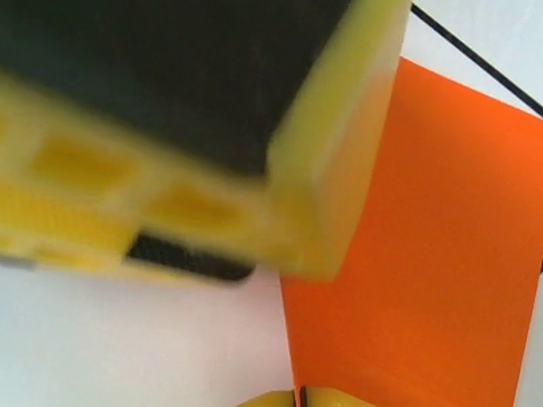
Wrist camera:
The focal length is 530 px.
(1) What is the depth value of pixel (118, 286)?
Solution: 0.12 metres
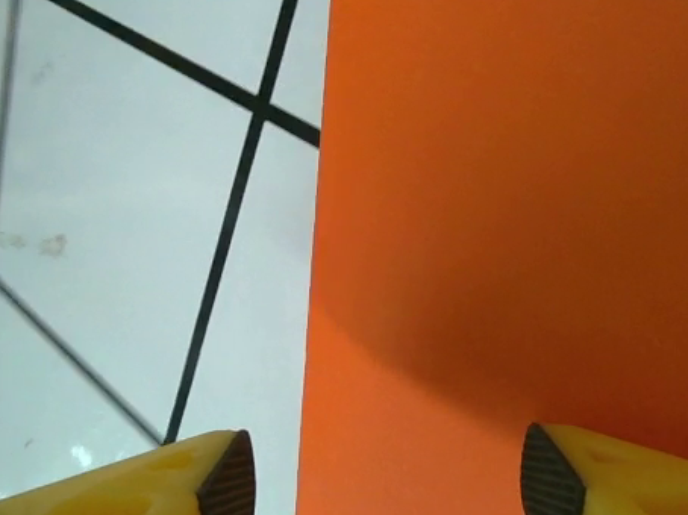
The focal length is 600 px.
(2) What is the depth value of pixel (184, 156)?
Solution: 0.15 metres
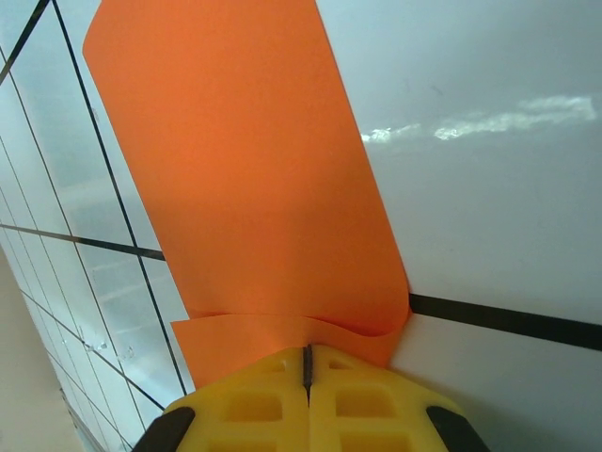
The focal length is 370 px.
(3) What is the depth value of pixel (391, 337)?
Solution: 0.07 metres
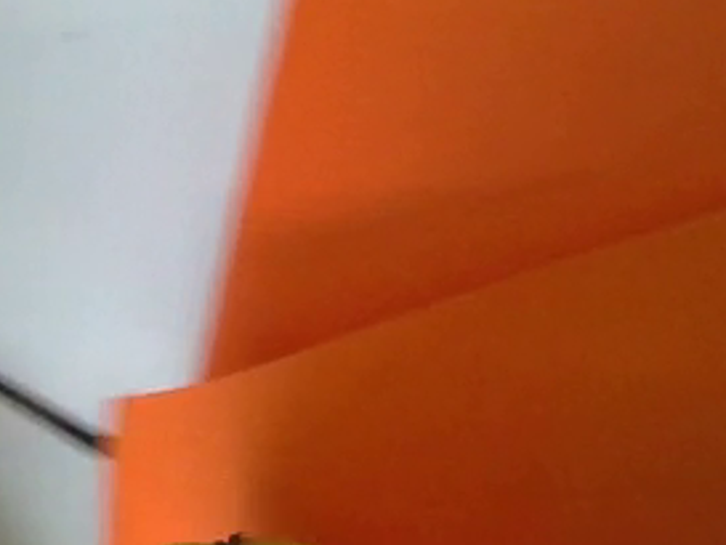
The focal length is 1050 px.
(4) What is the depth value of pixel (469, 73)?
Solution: 0.09 metres
